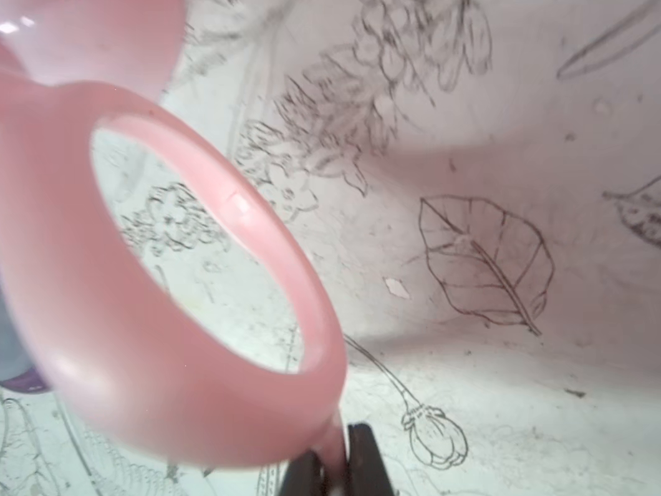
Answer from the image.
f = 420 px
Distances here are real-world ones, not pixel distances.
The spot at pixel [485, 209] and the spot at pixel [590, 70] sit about 4.4 centimetres from each other.
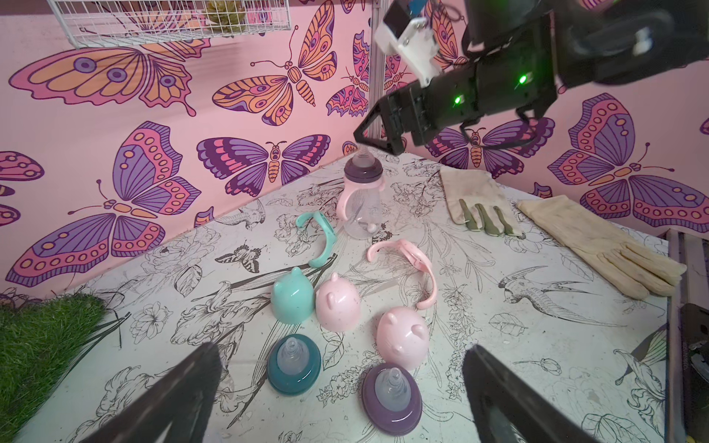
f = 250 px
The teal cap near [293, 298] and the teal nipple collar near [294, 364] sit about 8.0 centimetres from each other.
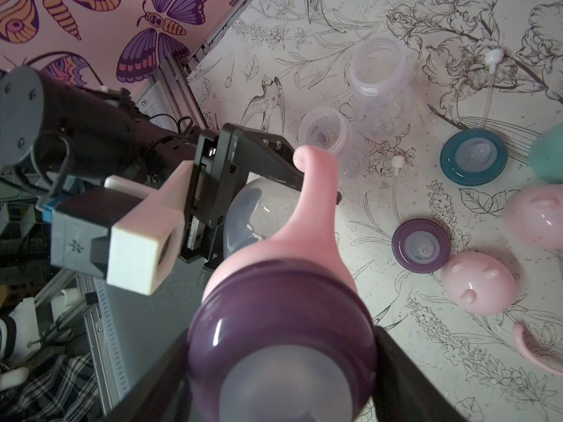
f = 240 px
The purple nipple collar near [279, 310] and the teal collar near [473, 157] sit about 32.1 centimetres from each other.
